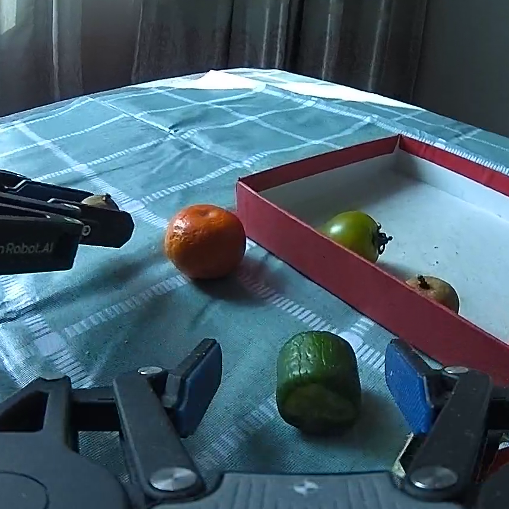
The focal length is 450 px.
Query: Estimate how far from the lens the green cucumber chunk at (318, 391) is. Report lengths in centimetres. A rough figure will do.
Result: 15 centimetres.
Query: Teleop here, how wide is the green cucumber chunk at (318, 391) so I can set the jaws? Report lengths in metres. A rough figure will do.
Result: 0.03 metres.
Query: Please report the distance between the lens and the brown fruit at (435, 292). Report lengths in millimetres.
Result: 202 millimetres.
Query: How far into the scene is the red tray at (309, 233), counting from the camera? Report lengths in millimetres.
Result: 227 millimetres.
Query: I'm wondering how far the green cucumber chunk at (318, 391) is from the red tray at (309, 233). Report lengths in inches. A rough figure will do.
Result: 4 inches.
